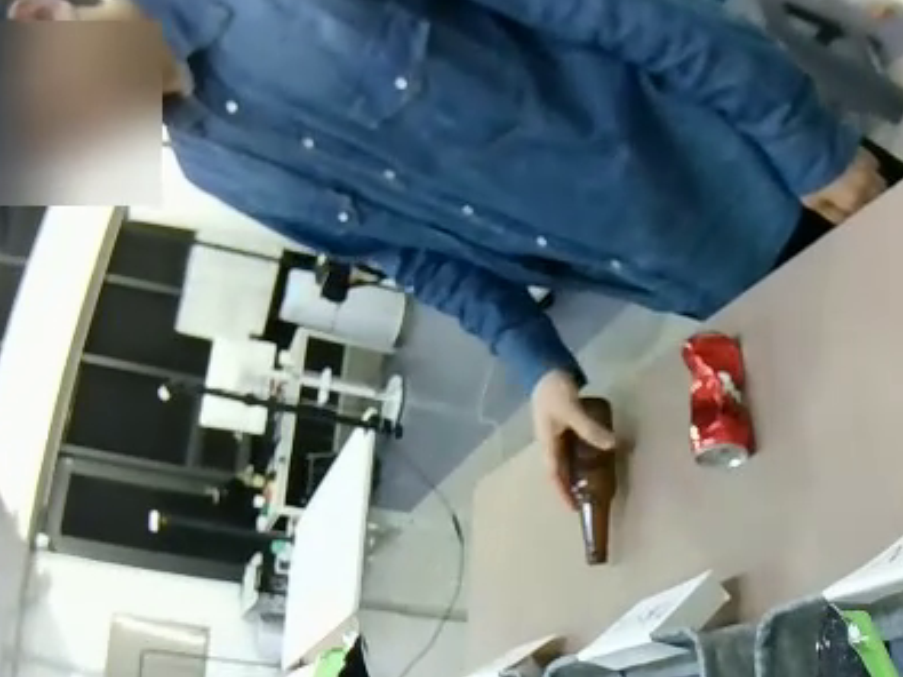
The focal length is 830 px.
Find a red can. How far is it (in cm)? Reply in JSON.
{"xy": [709, 353], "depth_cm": 77.4}
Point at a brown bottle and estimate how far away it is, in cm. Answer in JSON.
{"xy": [588, 463], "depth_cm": 91.8}
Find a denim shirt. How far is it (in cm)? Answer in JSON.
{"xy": [460, 90], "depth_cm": 66.9}
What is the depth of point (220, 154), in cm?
75.5
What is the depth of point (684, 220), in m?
0.77
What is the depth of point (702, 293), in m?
0.84
